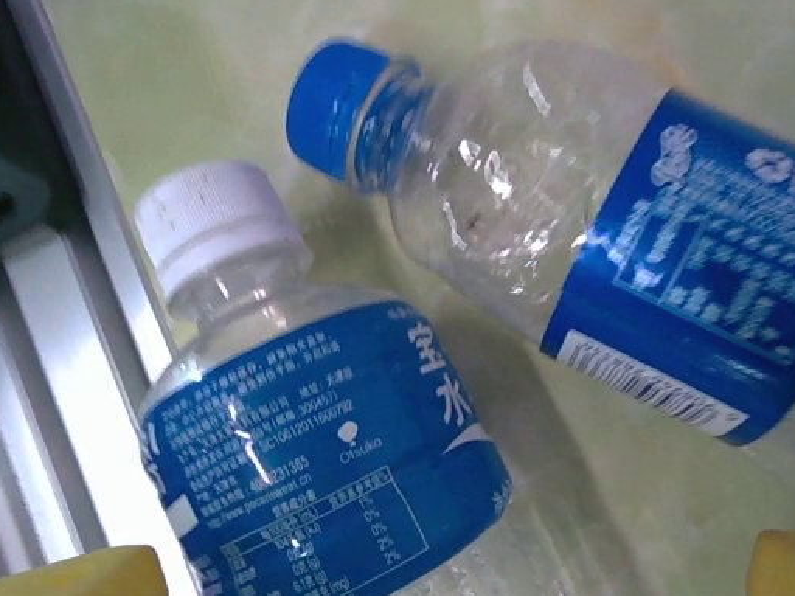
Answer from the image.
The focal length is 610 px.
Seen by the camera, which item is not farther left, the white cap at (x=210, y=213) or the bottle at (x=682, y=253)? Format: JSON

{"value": "the bottle"}

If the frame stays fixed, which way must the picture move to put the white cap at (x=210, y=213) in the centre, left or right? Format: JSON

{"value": "right"}

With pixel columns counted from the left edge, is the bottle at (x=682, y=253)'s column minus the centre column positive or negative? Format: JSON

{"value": "positive"}

